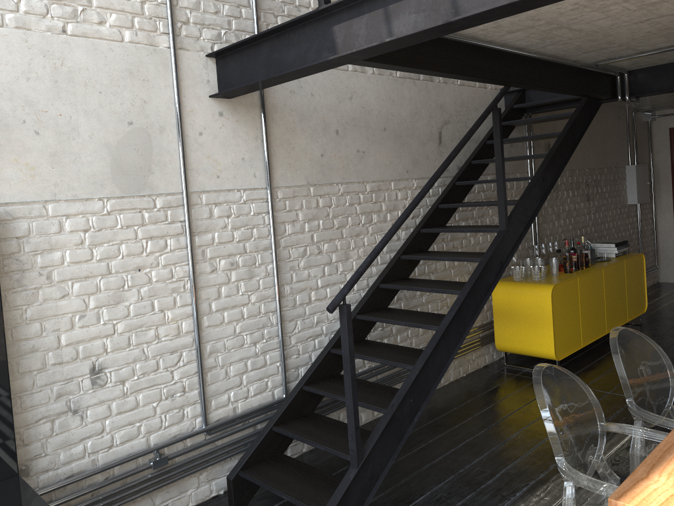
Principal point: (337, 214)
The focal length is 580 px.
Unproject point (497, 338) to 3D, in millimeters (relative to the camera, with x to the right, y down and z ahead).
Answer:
(1416, 1094, 5147)

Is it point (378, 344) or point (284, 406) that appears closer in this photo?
point (284, 406)

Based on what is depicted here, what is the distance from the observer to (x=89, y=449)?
2.82 m

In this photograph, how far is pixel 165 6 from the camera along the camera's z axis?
3154mm

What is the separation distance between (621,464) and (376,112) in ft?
8.97

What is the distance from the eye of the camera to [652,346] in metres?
2.70

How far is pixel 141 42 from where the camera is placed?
3048mm

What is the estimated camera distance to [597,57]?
4.13 metres

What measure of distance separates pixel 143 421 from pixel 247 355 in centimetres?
69

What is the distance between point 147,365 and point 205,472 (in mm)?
742

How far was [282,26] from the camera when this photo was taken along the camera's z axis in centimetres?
283

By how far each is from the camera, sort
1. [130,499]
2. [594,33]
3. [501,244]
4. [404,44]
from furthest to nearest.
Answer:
[501,244]
[594,33]
[130,499]
[404,44]

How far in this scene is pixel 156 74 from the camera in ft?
10.2

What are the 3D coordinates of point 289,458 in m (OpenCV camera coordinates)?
(-0.26, 1.36, 3.25)

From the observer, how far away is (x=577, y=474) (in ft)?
6.34

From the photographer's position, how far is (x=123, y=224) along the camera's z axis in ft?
9.71

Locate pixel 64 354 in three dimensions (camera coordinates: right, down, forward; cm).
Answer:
(-128, 66, 275)

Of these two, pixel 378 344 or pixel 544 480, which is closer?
pixel 544 480

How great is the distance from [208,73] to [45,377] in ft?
5.87

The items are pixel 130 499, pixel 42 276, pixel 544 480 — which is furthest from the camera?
pixel 544 480

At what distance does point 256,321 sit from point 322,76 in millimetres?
1681

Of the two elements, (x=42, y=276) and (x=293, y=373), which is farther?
(x=293, y=373)

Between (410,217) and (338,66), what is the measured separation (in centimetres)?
204
